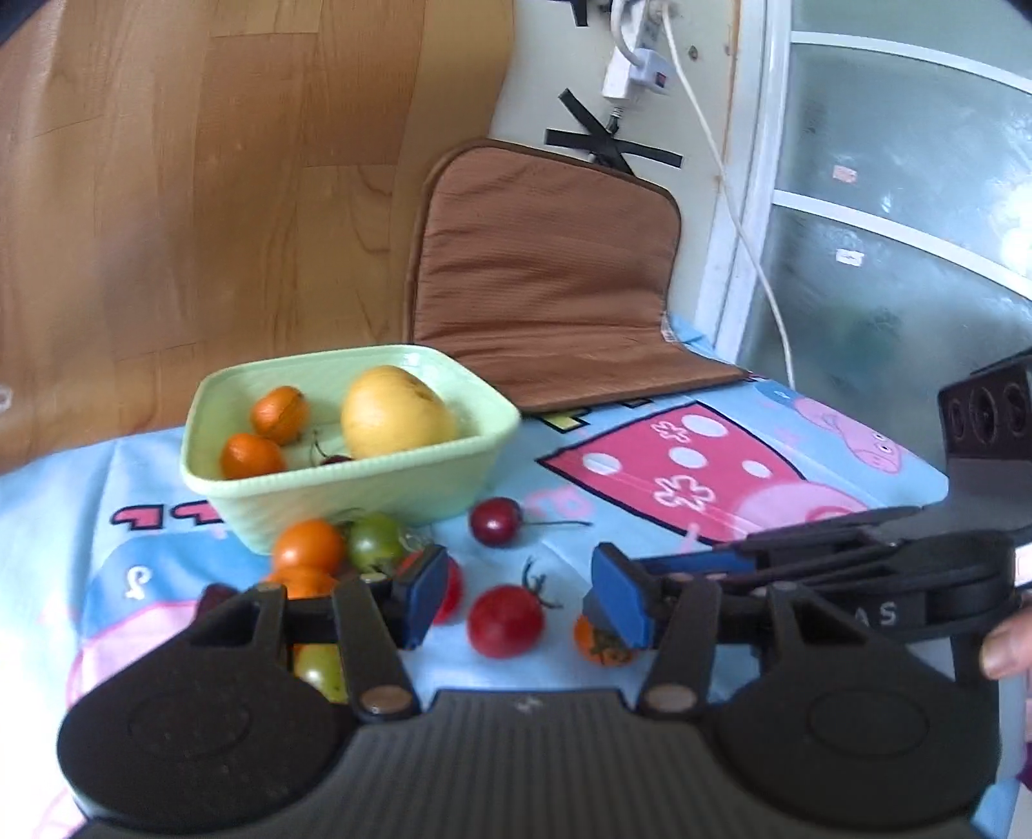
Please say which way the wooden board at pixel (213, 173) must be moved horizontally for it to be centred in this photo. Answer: right
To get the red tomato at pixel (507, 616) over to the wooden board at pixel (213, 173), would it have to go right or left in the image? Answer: left
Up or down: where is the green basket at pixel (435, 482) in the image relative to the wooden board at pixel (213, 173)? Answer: down
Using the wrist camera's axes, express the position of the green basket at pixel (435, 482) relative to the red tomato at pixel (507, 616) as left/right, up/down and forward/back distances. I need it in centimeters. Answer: left 3.5, then up 4.6, then forward 5.1
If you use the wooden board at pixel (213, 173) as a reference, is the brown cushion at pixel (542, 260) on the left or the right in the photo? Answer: right
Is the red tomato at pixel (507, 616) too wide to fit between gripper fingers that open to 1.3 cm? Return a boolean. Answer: true
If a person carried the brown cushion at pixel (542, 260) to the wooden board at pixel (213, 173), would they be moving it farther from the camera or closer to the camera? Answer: closer
